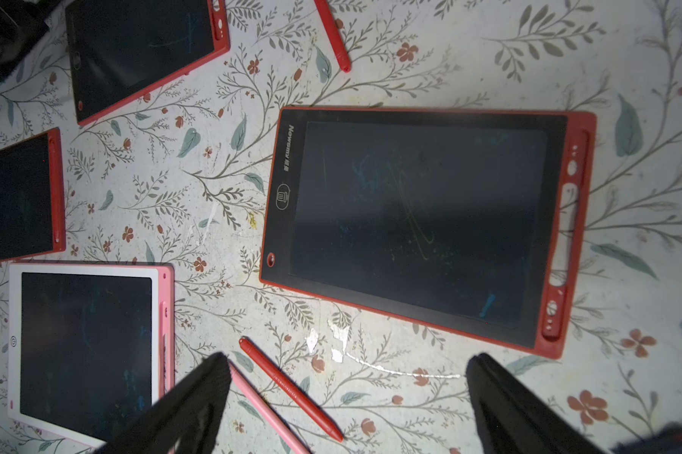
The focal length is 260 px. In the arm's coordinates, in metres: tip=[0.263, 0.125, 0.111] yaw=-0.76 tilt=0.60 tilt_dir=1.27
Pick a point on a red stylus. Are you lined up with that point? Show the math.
Red stylus: at (288, 389)
Where the gripper would land if it went straight down: (393, 306)
Gap right in the image ≈ -0.087 m
Gap up in the image ≈ -0.070 m
Image right, in the arm's axes = (cos(yaw), sin(yaw)) = (cos(-0.76), sin(-0.76)) = (0.725, -0.689)
Image up, in the arm's axes = (-sin(yaw), cos(yaw)) = (0.689, 0.725)
Move = gap right · image right + gap up · image up = -0.087 · (0.725, -0.689) + (-0.070) · (0.689, 0.725) = (-0.111, 0.009) m
Target = tip + move = (0.263, 0.125) + (-0.111, 0.009) = (0.152, 0.134) m
Distance to move = √((-0.111)² + 0.009²) = 0.111 m
Lined up (within 0.02 m)? 0.111 ≥ 0.02, so no
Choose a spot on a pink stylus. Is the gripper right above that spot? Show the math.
Pink stylus: at (267, 408)
Where the gripper would land if it went straight down: (393, 306)
Gap right in the image ≈ -0.109 m
Gap up in the image ≈ -0.090 m
Image right, in the arm's axes = (cos(yaw), sin(yaw)) = (cos(-0.76), sin(-0.76)) = (0.725, -0.689)
Image up, in the arm's axes = (-sin(yaw), cos(yaw)) = (0.689, 0.725)
Move = gap right · image right + gap up · image up = -0.109 · (0.725, -0.689) + (-0.090) · (0.689, 0.725) = (-0.141, 0.010) m
Target = tip + move = (0.263, 0.125) + (-0.141, 0.010) = (0.122, 0.135) m
Distance to move = √((-0.141)² + 0.010²) = 0.141 m
Lined up (within 0.02 m)? 0.141 ≥ 0.02, so no
